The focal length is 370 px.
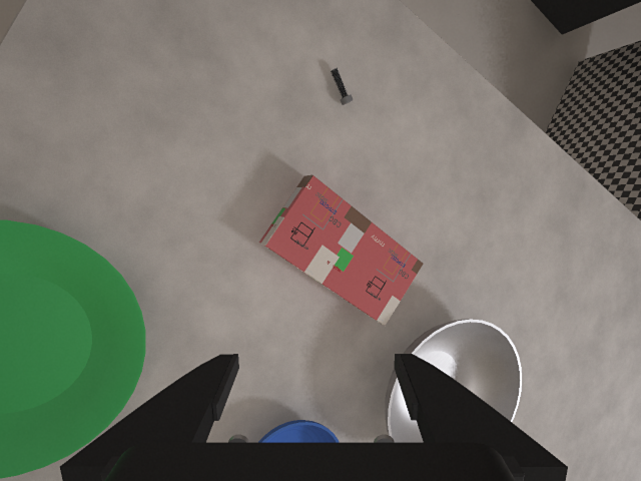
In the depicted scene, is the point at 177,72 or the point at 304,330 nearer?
the point at 177,72

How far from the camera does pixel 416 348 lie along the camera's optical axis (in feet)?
1.269

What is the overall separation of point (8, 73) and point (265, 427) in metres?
0.387

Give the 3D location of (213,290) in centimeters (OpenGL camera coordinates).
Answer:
(-10.2, -4.8, -35.7)

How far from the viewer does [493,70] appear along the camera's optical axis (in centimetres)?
145.7

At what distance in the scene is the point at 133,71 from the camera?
0.313 meters

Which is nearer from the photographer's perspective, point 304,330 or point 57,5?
point 57,5

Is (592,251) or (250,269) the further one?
(592,251)

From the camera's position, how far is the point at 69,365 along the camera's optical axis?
31.7 centimetres

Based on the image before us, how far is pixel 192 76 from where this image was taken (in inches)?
12.96

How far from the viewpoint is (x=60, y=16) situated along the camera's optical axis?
0.291 m

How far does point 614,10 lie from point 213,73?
1.705 meters

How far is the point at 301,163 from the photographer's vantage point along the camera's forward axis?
37.4 cm

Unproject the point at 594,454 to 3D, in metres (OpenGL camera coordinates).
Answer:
(0.445, -0.347, -0.603)

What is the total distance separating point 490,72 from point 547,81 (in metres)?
0.311

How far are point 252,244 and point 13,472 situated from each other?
0.263m

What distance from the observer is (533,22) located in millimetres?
1501

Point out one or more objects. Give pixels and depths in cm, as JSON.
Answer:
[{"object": "bowl", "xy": [468, 363], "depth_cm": 47.4}, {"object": "plate", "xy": [61, 346], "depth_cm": 31.3}, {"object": "bolt", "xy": [341, 87], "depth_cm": 37.1}, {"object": "box", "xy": [342, 250], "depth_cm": 37.1}]
